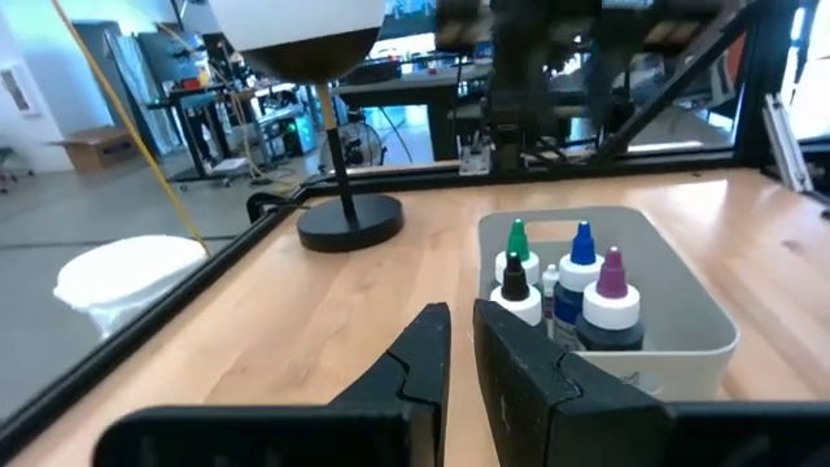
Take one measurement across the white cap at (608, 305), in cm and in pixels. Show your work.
True size ≈ 2.7 cm
Edge pixels: (584, 304), (638, 308)
Size in pixels = √((638 - 584)² + (308 - 304)²) = 54 px
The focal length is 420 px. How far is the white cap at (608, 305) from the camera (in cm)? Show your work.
Distance = focal length · true size / size in pixels = 420 · 2.7 / 54 = 21.0 cm
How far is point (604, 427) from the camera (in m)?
0.05
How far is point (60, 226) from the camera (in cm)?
354.6
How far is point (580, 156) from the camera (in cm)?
74.0
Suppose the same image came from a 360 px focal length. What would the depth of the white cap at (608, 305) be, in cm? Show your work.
Distance = focal length · true size / size in pixels = 360 · 2.7 / 54 = 18.0 cm
